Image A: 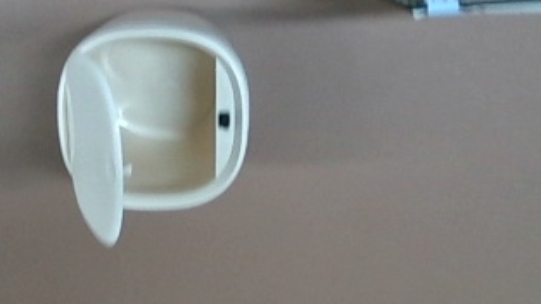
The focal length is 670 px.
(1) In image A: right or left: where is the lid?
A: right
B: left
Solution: B
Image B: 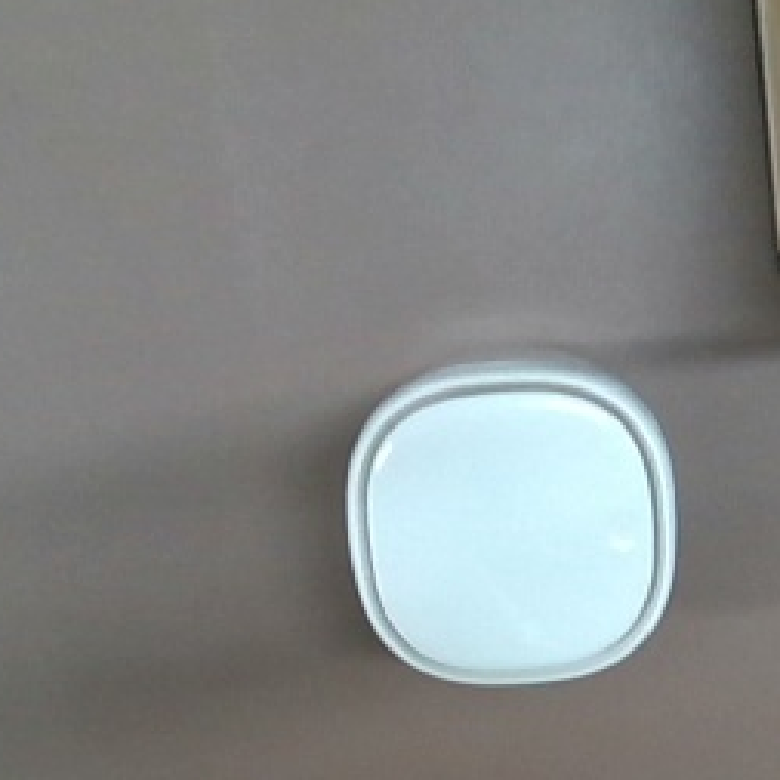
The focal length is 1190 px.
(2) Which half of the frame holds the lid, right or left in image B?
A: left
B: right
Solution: B
